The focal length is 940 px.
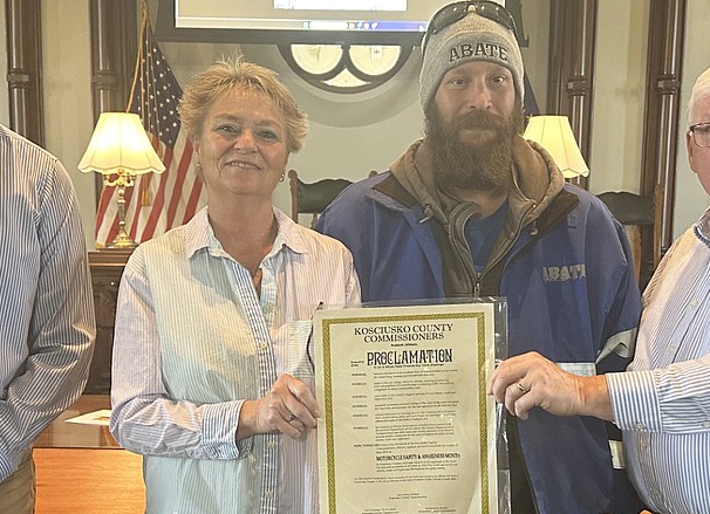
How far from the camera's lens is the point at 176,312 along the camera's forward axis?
1.53 m

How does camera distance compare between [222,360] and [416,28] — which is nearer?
[222,360]

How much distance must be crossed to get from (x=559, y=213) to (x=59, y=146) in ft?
15.5

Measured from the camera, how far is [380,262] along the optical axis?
5.30 ft

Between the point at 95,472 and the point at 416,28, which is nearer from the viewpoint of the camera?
the point at 95,472

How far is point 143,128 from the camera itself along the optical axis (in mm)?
5299

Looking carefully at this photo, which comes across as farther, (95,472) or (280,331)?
(95,472)

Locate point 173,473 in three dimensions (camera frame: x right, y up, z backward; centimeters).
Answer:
(-30, -36, -153)

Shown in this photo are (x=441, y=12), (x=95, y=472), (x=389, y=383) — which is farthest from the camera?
(x=95, y=472)

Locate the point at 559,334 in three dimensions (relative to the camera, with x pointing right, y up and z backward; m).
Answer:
(0.34, -0.13, -1.58)

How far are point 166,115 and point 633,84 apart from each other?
280cm

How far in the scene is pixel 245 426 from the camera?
1.44 meters

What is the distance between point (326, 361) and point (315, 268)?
212 mm

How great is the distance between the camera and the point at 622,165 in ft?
19.1

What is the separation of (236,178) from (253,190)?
0.04 metres

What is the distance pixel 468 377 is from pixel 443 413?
0.07 meters

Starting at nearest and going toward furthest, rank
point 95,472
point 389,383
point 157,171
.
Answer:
point 389,383
point 95,472
point 157,171

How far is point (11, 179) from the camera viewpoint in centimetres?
168

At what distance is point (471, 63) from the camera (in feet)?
5.34

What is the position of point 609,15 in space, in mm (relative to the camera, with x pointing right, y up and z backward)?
(1516, 1439, -5731)

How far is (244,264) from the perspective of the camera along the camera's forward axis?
1584 mm

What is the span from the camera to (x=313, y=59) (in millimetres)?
5752

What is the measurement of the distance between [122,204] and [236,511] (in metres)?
3.97
